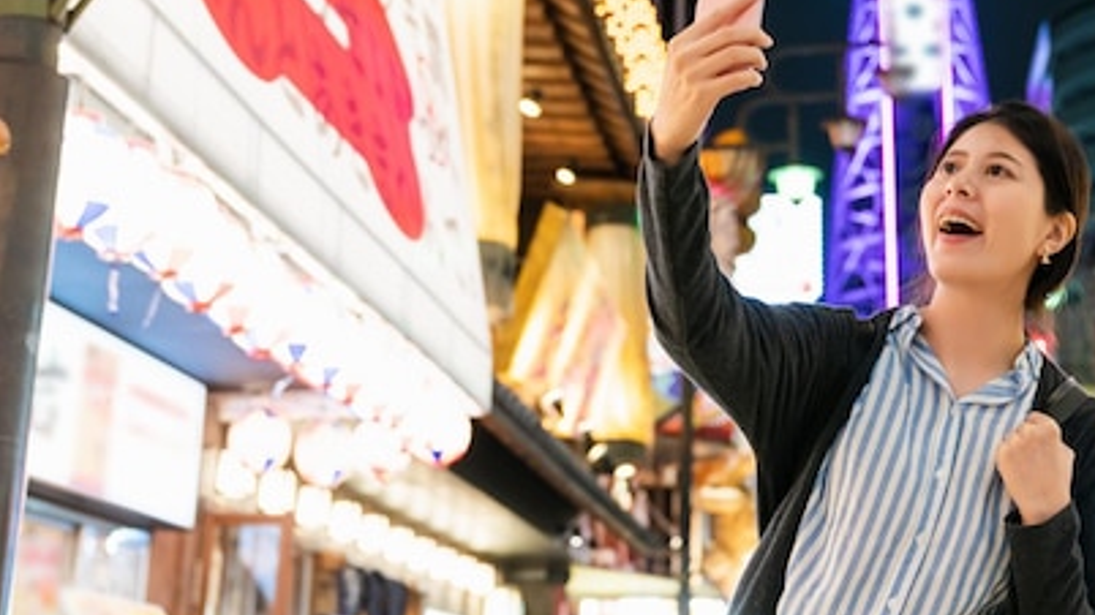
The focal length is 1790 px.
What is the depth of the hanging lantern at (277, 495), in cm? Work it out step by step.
Edge pixels: (277, 467), (277, 517)
Real size ≈ 32.7 cm
Size in the image = 517 − 467 = 50 px
Distance from the camera = focal length × real size ÷ size in the image = 1790 × 32.7 ÷ 50 = 1170.7 cm
